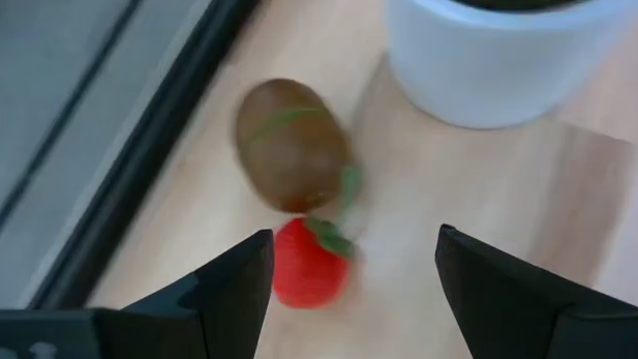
real distance point <158, 93> to point <479, 171> (mm): 184
point <397, 278> or point <158, 93> farther away: point <158, 93>
camera depth of point <119, 81> (mm): 1322
depth to point <604, 163> (mm): 148
depth at point <479, 171> (mm): 160
